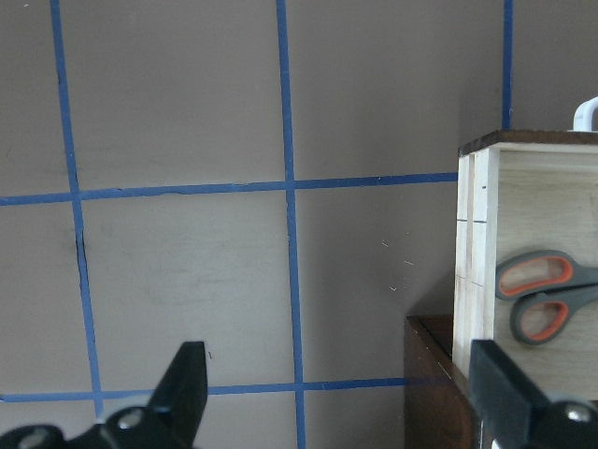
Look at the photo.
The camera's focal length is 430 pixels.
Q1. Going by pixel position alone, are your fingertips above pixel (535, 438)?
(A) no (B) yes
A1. (B) yes

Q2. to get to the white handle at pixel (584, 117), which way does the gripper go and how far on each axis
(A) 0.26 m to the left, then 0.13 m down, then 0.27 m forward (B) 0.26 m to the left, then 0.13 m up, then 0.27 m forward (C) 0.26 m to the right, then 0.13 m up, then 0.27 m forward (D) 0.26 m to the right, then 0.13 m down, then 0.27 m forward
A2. (C) 0.26 m to the right, then 0.13 m up, then 0.27 m forward

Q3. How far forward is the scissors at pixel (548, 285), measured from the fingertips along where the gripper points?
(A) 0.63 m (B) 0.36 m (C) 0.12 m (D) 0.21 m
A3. (D) 0.21 m

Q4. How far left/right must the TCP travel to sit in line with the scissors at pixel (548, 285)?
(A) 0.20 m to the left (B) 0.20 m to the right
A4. (B) 0.20 m to the right

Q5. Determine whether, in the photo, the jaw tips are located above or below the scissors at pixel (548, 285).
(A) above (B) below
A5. (B) below

